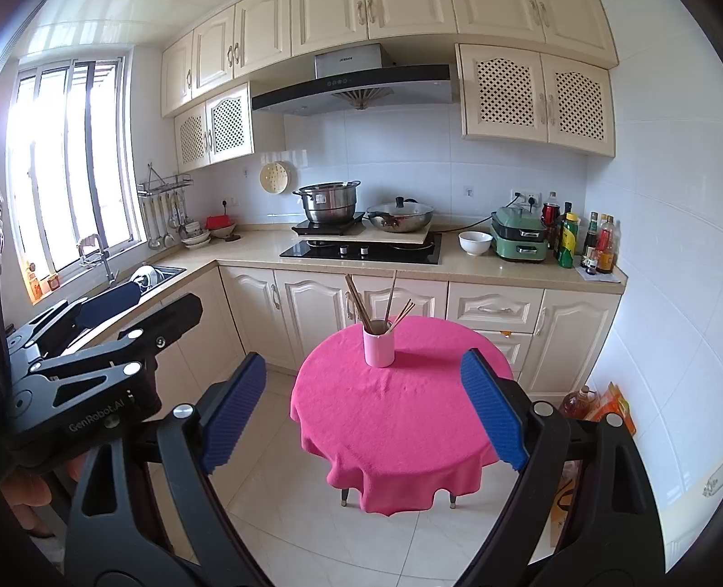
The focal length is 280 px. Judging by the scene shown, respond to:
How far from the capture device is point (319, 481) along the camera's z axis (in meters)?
1.040

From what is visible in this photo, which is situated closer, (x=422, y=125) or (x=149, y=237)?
(x=422, y=125)

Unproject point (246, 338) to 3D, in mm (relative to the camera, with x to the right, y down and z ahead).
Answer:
(-725, 290, 1648)

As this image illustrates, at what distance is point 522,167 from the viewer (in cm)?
122.5

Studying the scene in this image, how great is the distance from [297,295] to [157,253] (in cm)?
109.7

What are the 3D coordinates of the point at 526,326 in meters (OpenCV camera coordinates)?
(0.700, 0.150, 1.041)

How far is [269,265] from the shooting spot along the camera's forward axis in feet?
4.278

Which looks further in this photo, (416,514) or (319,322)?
(319,322)

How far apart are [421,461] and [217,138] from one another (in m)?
1.837

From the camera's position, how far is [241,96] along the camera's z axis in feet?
3.884

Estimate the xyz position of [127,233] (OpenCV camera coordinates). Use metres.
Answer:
(-1.539, -0.364, 1.325)

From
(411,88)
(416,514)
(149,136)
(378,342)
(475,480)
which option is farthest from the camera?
(149,136)

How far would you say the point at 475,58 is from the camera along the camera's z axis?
0.796 m

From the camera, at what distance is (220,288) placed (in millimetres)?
1461

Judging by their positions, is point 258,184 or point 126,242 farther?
point 258,184

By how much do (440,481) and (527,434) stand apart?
565 millimetres

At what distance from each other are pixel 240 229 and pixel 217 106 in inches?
37.53

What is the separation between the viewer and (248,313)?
1.525m

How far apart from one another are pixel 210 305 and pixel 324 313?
0.663 m

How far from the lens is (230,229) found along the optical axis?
6.061 ft

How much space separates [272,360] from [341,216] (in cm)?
97.8

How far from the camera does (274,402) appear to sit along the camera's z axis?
1496mm

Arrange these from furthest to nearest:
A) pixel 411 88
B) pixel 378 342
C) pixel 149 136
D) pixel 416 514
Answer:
pixel 149 136 > pixel 411 88 > pixel 416 514 > pixel 378 342
